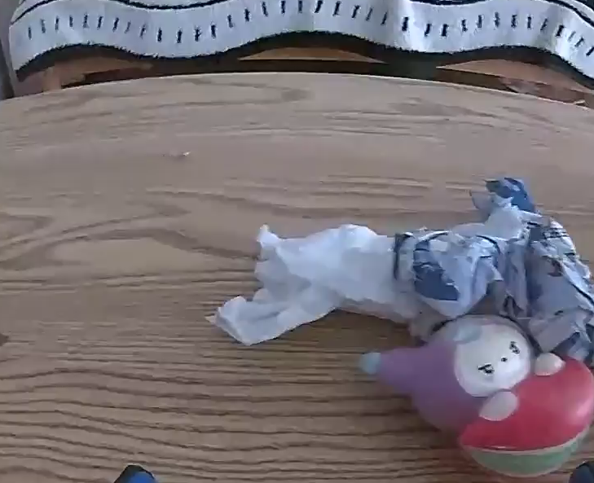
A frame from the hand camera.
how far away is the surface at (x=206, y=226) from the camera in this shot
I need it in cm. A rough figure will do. Around 27 centimeters.
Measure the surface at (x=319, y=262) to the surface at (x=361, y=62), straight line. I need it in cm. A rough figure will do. Around 75 centimeters.
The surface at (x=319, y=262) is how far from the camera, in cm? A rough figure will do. Around 21 centimeters.
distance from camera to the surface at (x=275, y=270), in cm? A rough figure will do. Around 22 centimeters.
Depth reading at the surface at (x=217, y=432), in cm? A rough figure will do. Around 18 centimeters.
